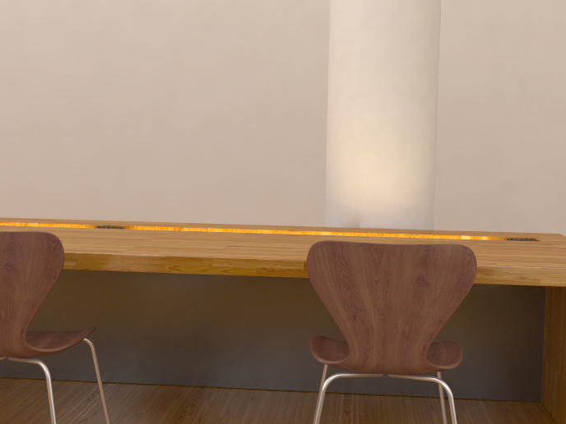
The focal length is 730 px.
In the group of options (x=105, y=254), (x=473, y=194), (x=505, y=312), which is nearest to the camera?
(x=105, y=254)

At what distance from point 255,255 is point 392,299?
1.46 ft

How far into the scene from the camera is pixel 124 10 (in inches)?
175

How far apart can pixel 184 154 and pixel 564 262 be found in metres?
2.94

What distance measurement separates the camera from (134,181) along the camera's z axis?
453 centimetres

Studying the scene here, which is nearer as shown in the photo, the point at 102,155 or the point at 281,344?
the point at 281,344

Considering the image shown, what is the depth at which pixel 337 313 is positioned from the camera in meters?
1.70

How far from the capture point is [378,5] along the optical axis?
258cm

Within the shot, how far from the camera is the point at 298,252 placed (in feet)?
6.65

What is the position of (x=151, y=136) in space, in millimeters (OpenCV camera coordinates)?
(-809, -465, 4490)

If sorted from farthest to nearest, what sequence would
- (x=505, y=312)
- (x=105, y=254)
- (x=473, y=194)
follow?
(x=473, y=194)
(x=505, y=312)
(x=105, y=254)

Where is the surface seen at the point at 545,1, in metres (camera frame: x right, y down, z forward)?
(1.54, -1.23, 4.18)

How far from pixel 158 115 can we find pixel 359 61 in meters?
2.12

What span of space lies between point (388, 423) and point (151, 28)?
9.72 feet

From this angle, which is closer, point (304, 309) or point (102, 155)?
point (304, 309)

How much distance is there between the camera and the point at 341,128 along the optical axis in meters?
2.70

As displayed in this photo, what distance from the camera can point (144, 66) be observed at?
4454 mm

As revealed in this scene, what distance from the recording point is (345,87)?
2.67 metres

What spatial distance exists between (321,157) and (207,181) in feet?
2.35

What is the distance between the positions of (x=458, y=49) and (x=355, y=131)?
190cm

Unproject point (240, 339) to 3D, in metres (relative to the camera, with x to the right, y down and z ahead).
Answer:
(-0.15, 0.47, 2.69)

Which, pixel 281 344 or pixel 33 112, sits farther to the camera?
pixel 33 112

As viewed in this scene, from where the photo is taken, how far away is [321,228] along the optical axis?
2.60m
